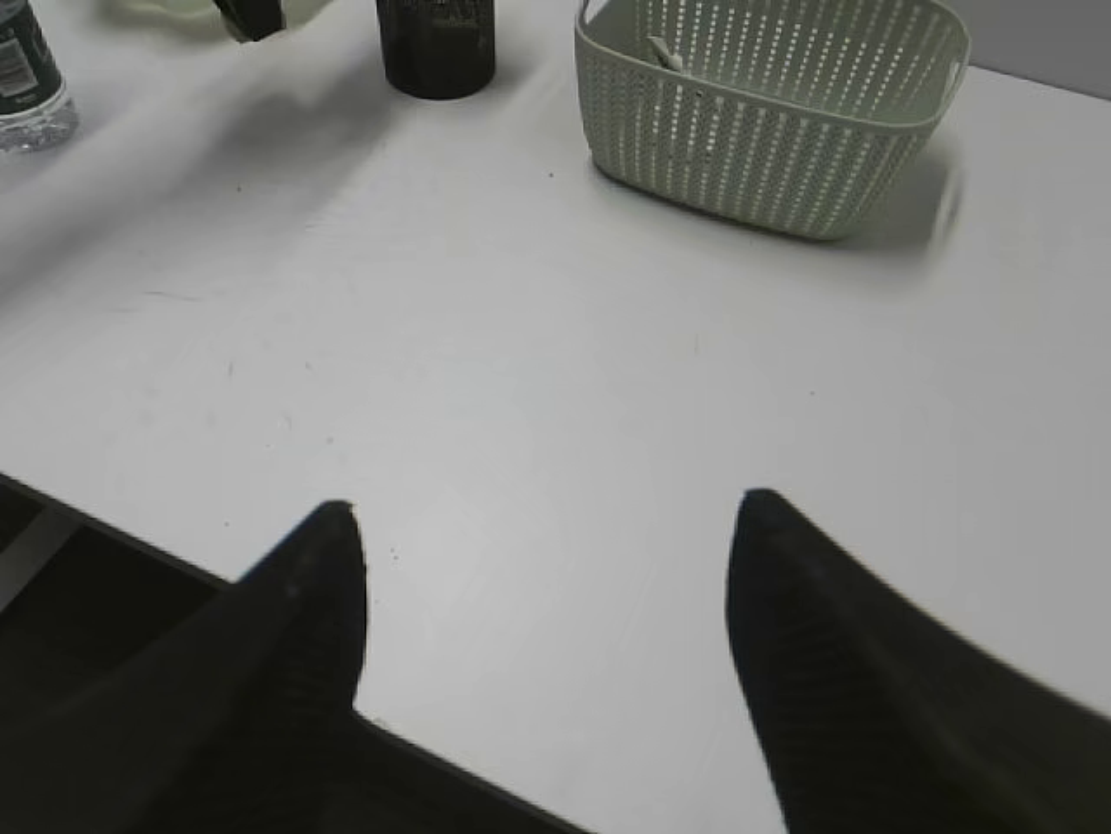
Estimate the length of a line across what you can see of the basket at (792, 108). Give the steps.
Actual size ≈ 18.9 cm
Opposite edges: (584, 119), (940, 119)
Apparent size = 940 - 584 = 356 px
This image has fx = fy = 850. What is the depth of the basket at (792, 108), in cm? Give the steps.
Depth = focal length * actual size / apparent size = 850 * 18.9 / 356 = 45.1 cm
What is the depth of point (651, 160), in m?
0.489
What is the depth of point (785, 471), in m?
0.396
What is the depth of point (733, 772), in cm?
31.5
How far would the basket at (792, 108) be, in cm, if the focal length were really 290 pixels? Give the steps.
Depth = focal length * actual size / apparent size = 290 * 18.9 / 356 = 15.4 cm
